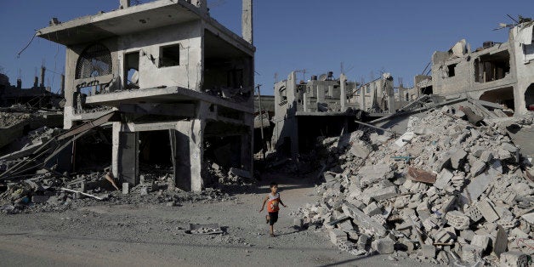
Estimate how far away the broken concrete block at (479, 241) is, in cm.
631.2
